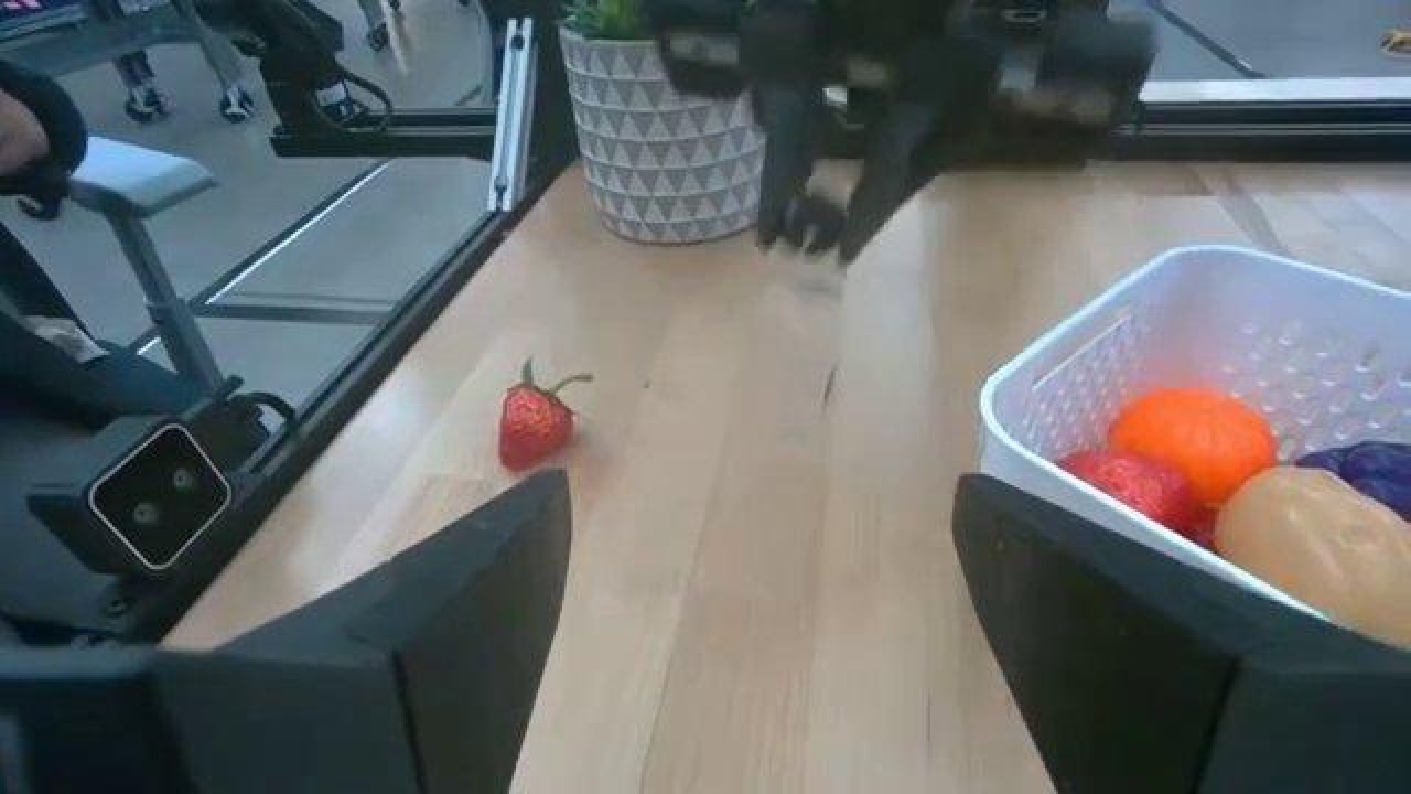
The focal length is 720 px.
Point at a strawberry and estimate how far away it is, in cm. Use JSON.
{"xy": [532, 420], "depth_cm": 30.6}
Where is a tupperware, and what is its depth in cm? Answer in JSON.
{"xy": [1105, 362], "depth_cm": 25.0}
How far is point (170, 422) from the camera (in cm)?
27.6
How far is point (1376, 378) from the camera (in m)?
0.239
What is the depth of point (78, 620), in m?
0.264
